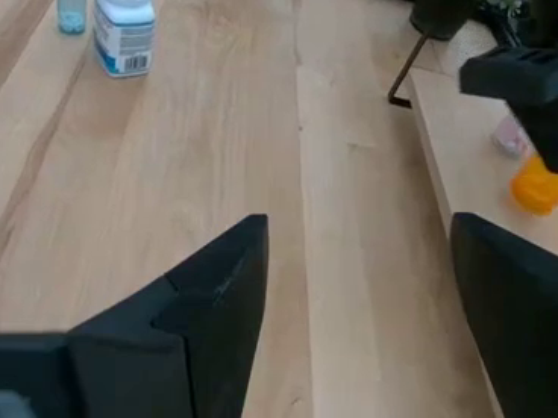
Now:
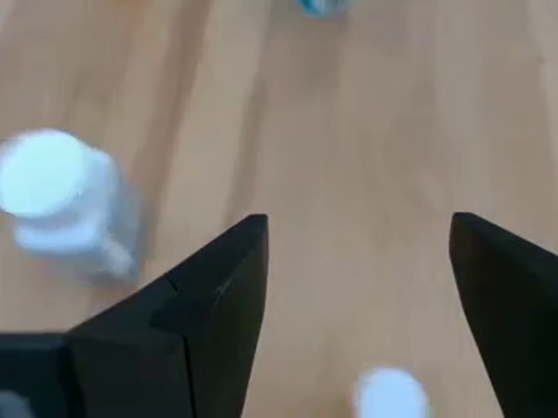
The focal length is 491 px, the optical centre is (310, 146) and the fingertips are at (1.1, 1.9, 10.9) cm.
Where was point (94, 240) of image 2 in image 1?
out of view
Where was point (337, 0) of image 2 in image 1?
[136, 64]
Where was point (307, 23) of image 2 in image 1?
[107, 79]
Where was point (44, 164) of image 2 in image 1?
out of view
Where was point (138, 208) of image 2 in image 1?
out of view
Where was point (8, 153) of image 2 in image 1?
out of view
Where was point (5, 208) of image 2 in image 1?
out of view
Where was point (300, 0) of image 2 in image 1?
[105, 61]
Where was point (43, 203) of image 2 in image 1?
out of view
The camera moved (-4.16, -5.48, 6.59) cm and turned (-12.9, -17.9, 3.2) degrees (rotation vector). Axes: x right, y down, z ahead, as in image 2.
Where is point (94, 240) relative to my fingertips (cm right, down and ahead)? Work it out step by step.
Match in image 1: out of view, so can't triangulate
Estimated depth ≈ 21.0 cm
Right of the camera = (x - centre x) · depth / focal length = (94 - 310) · 21.0 / 491 = -9.2 cm
Down from the camera = (y - centre y) · depth / focal length = (240 - 146) · 21.0 / 491 = 4.0 cm
Offset = (right, down, depth) - fingertips = (-9.2, 4.0, 21.0) - (1.1, 1.9, 10.9) = (-10.3, 2.1, 10.1) cm
Between the fingers? no
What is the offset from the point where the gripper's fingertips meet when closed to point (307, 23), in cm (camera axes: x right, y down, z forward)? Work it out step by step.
Match in image 1: (107, 79)
Lens distortion: small
Without the rotation = (107, 79) rotated by (12.9, 17.9, -3.2) degrees = (259, -23)
Disparity in x = 259 - 307 = -48 px
Pixels from centre = 259 - 310 = -51 px
Depth = (focal length · move right - pixels from centre · move ahead) / disparity = (491 · (-4.16) - (-51) · 6.59) / (-48) = (-2042.56 - (-336.09)) / (-48) = -1706.47 / (-48) = 35.6 cm
Right of the camera = (x - centre x) · depth / focal length = (307 - 310) · 35.6 / 491 = -0.2 cm
Down from the camera = (y - centre y) · depth / focal length = (23 - 146) · 35.6 / 491 = -8.9 cm
Offset = (right, down, depth) - fingertips = (-0.2, -8.9, 35.6) - (1.1, 1.9, 10.9) = (-1.3, -10.8, 24.7) cm
Between the fingers? no
